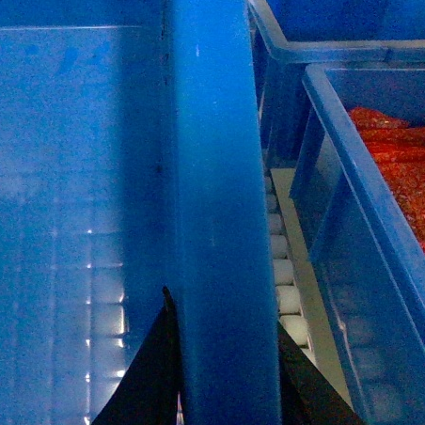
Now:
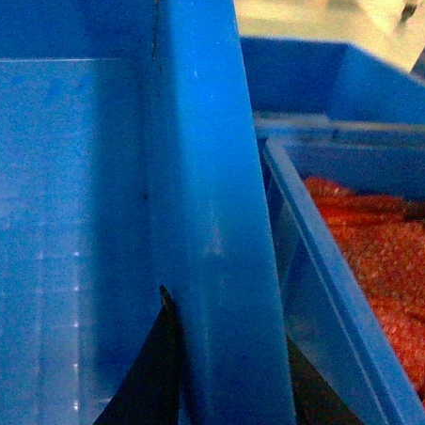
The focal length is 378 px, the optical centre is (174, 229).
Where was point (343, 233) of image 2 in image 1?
[393, 170]
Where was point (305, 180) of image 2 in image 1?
[350, 110]
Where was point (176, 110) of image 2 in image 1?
moved
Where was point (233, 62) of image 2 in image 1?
moved
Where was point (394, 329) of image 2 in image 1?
out of view
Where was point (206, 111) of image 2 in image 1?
moved
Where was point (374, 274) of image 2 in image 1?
out of view
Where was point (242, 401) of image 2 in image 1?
on the gripper
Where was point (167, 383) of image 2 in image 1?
on the gripper
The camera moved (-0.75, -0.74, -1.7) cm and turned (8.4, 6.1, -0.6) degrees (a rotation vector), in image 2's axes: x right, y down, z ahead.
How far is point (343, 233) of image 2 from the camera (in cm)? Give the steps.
In image 1: (393, 170)
Lens distortion: small
With the camera's turn undone = (393, 170) rotated by (-8.4, -6.1, 0.6) degrees = (340, 229)
Shift in y = 229 - 233 = -4 px, too small to triangulate
Depth ~ 42.7 cm
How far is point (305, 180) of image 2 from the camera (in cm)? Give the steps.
In image 1: (350, 110)
Lens distortion: small
With the camera's turn undone = (350, 110) rotated by (-8.4, -6.1, 0.6) degrees = (299, 174)
Shift in x = 299 - 305 = -6 px, too small to triangulate
Depth ~ 45.9 cm
